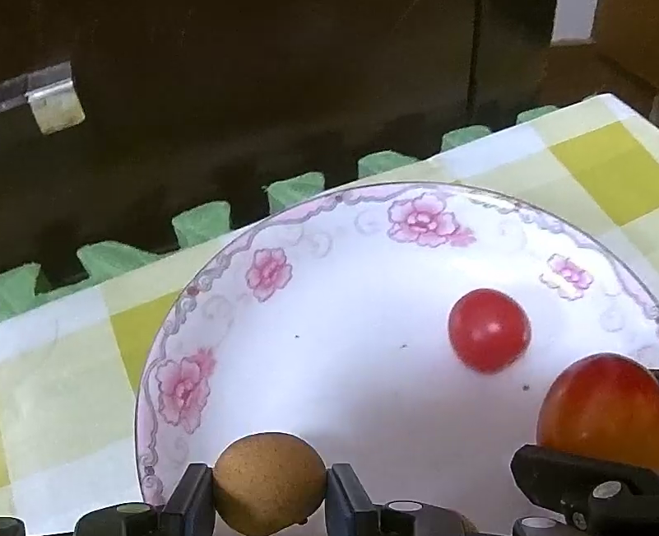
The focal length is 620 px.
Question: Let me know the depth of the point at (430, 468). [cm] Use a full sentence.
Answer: The camera is separated from the point at (430, 468) by 19.5 cm.

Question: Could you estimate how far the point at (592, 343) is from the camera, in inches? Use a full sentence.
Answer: The point at (592, 343) is at a depth of 8.5 in.

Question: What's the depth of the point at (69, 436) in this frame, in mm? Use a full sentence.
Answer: In camera coordinates, the point at (69, 436) has a depth of 210 mm.

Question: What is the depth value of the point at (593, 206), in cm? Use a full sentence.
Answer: The point at (593, 206) has a depth from the camera of 27.9 cm.

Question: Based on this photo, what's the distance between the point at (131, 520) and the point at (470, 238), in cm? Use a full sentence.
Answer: A string stretched from the point at (131, 520) to the point at (470, 238) would measure 17.8 cm.

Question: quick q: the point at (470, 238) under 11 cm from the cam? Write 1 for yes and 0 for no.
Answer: 0

